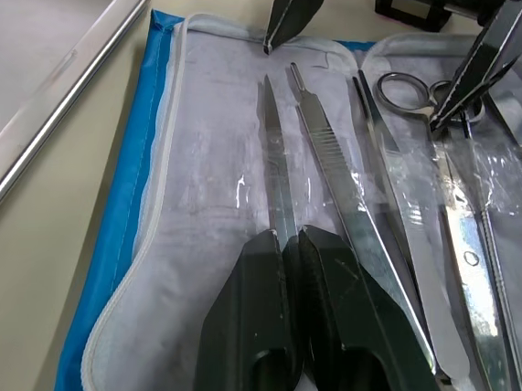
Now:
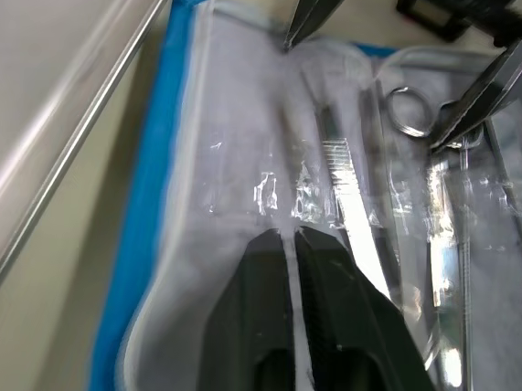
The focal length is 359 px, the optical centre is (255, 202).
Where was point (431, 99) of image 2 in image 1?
[423, 81]
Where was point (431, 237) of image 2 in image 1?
[444, 208]
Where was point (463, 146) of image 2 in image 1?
[463, 120]
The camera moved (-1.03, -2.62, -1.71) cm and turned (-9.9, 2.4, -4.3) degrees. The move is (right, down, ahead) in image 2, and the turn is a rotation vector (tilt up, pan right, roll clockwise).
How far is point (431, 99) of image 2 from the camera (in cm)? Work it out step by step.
In image 1: (423, 81)
Lens distortion: small
Without the rotation = (423, 81) rotated by (9.9, -2.4, 4.3) degrees = (428, 24)
Parallax in y = 24 - 99 = -75 px
Pixels from centre = 24 - 202 = -178 px
Depth = (focal length * move down - pixels from centre * move ahead) / parallax = (359 * (-2.62) - (-178) * (-1.71)) / (-75) = (-940.58 - 304.38) / (-75) = -1244.96 / (-75) = 16.6 cm
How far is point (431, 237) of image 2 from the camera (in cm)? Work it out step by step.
In image 1: (444, 208)
Lens distortion: small
Without the rotation = (444, 208) rotated by (9.9, -2.4, 4.3) degrees = (428, 160)
Parallax in y = 160 - 237 = -77 px
Pixels from centre = 160 - 202 = -42 px
Depth = (focal length * move down - pixels from centre * move ahead) / parallax = (359 * (-2.62) - (-42) * (-1.71)) / (-77) = (-940.58 - 71.82) / (-77) = -1012.4 / (-77) = 13.1 cm
